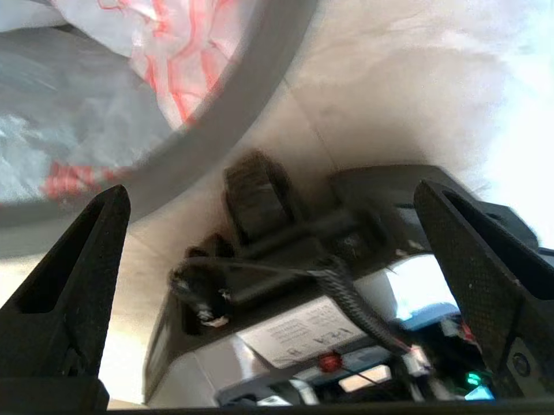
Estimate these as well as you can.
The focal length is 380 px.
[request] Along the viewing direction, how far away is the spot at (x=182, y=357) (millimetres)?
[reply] Estimated at 326 millimetres.
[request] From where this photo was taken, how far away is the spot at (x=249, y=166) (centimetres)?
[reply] It's about 44.6 centimetres away.
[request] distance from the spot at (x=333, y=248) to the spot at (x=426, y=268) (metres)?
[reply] Around 0.078 metres, point to point.
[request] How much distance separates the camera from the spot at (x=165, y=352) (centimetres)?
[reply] Depth: 34.0 centimetres.
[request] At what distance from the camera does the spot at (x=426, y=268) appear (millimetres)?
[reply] 315 millimetres from the camera.
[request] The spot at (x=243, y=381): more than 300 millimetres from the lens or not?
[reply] yes
